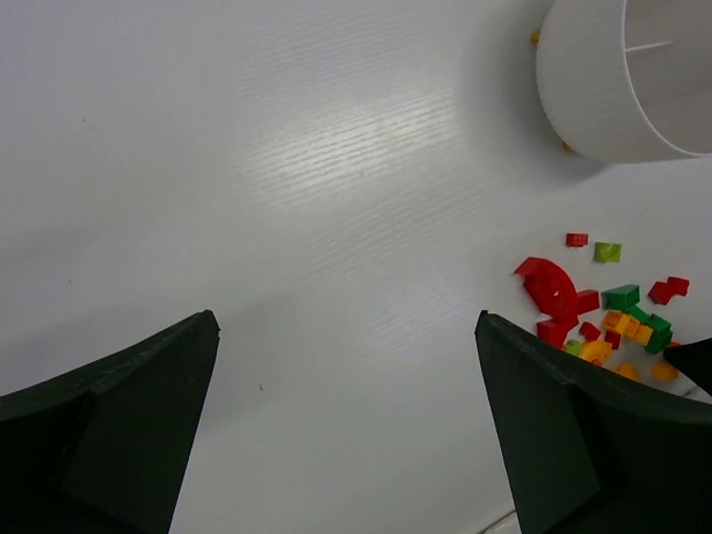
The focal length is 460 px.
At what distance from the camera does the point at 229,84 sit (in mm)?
280

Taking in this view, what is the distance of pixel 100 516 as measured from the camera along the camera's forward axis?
0.280 ft

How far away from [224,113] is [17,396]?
0.762 ft

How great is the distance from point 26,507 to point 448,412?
0.326 metres

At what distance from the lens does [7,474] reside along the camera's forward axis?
64 millimetres

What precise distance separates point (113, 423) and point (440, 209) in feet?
0.917

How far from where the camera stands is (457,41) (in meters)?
0.324

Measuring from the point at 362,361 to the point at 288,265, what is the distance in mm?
89

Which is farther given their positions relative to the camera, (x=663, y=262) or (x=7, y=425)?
(x=663, y=262)

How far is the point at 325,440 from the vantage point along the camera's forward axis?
12.93 inches

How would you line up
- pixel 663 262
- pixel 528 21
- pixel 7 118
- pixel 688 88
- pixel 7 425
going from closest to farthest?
pixel 7 425, pixel 7 118, pixel 688 88, pixel 528 21, pixel 663 262

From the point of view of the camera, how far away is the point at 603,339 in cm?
40.3

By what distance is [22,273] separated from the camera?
0.848ft

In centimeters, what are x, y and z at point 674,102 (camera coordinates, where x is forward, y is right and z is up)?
(30.6, 22.0, 11.3)

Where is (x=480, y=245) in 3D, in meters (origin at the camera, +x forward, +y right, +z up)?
(0.350, 0.097, 0.017)

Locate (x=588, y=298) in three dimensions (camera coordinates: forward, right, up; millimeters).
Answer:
(379, 197, -27)

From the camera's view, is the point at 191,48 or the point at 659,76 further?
the point at 659,76

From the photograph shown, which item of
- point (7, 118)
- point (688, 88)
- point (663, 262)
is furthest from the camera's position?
point (663, 262)

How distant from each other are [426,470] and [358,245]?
0.189 meters

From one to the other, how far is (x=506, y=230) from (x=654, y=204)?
0.162 m

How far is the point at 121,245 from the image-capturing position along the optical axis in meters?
0.272

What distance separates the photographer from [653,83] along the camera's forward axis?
30.2 cm

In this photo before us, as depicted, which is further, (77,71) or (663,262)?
(663,262)
